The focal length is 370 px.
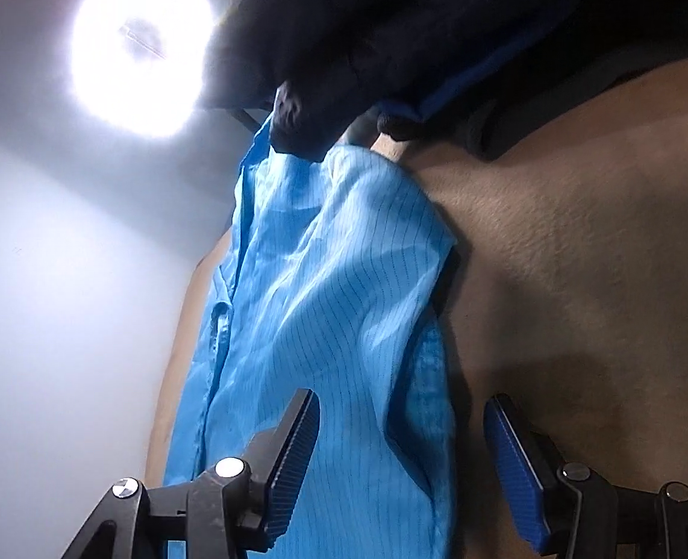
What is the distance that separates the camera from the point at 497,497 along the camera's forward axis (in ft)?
0.360

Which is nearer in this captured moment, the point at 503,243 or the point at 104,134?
the point at 503,243

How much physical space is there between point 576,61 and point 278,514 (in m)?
0.213

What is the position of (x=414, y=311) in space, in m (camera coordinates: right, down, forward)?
(0.030, 0.014, 0.157)

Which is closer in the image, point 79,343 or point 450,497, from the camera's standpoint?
point 450,497

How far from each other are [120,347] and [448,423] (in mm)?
711

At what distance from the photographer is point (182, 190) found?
81.2cm

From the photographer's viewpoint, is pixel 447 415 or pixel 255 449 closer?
pixel 255 449

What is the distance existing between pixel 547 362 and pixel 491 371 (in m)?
0.024

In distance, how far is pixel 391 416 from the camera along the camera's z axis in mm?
141

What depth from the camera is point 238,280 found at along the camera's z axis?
0.405 meters

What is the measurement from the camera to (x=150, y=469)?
55.9 cm

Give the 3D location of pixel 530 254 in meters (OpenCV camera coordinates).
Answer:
(0.072, -0.010, 0.133)

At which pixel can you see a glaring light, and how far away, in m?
(143,44), 0.464 m

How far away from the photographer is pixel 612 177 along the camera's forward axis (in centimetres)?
11.0

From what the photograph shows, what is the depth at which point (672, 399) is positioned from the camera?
7.3 centimetres

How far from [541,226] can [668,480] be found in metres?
0.105

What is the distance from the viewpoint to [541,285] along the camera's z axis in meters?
0.125
